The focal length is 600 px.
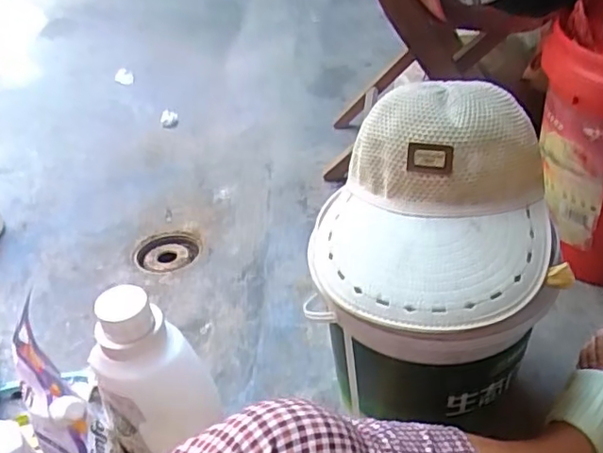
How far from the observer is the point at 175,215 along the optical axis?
122.9cm

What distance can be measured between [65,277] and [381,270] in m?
0.733

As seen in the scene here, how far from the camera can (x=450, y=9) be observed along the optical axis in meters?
0.980

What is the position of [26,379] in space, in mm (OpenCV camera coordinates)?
(-232, 131, 529)

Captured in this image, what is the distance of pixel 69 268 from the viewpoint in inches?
43.14

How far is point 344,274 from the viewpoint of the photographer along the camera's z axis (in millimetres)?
564

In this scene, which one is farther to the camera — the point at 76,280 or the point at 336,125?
the point at 336,125

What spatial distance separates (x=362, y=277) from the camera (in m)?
0.547

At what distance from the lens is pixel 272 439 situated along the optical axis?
0.360m

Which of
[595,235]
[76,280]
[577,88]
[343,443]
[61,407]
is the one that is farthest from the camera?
[76,280]

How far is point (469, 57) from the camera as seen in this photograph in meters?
1.053

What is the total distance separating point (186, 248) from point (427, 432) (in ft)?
2.556

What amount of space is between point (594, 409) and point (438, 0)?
0.720m

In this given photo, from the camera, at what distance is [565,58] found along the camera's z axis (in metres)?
0.773

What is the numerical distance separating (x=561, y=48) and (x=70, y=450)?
29.80 inches

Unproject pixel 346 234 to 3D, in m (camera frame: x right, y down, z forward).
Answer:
(0.046, 0.008, 0.595)

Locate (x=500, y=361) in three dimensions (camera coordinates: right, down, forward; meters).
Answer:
(0.205, 0.140, 0.594)

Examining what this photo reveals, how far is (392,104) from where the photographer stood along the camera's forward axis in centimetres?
61.9

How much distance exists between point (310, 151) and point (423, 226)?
0.805 metres

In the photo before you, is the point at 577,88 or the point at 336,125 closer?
the point at 577,88

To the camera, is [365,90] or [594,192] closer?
[594,192]

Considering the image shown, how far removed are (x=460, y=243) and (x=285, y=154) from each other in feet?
2.801

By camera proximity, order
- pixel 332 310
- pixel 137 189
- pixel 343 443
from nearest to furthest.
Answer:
pixel 343 443
pixel 332 310
pixel 137 189
